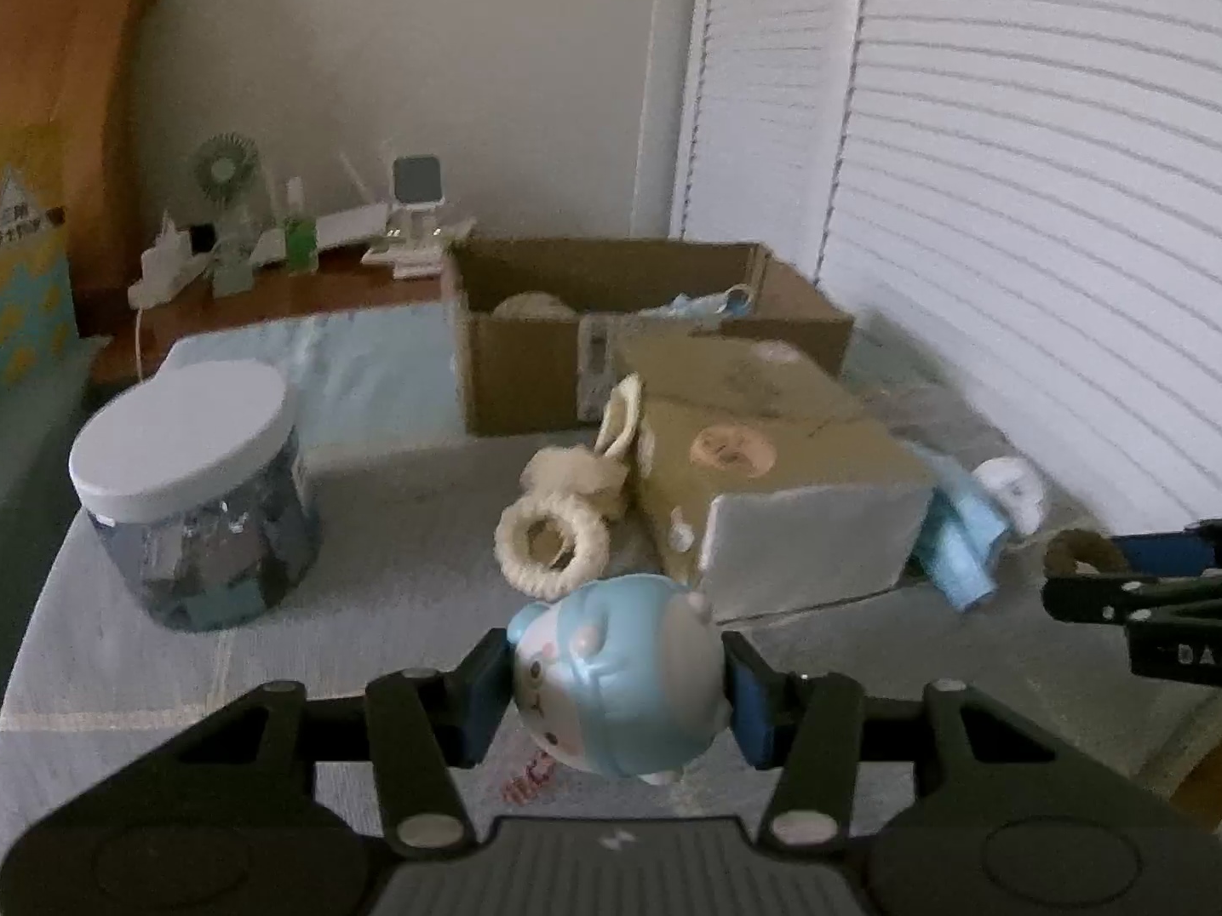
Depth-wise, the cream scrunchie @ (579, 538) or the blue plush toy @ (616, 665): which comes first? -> the blue plush toy
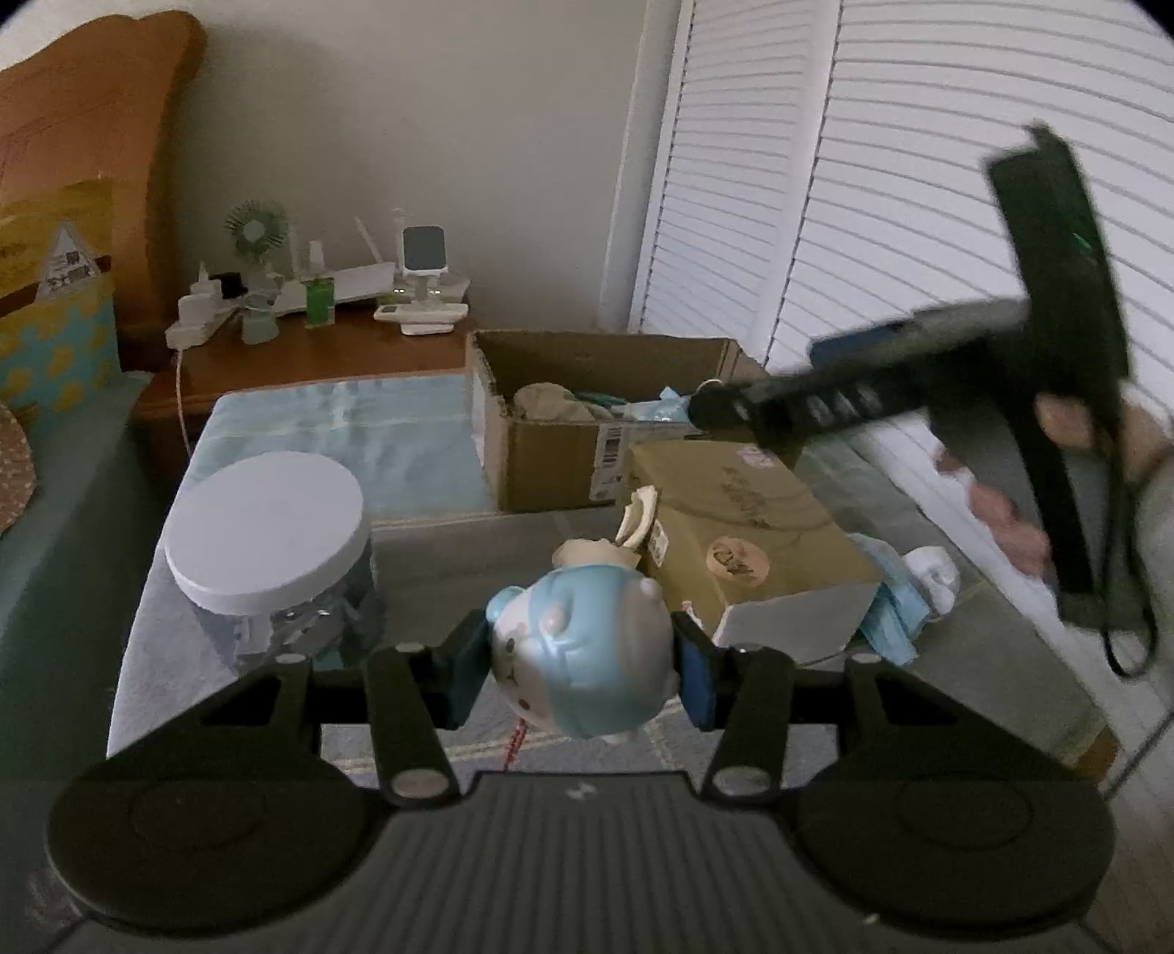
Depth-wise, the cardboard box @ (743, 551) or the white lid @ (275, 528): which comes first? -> the white lid
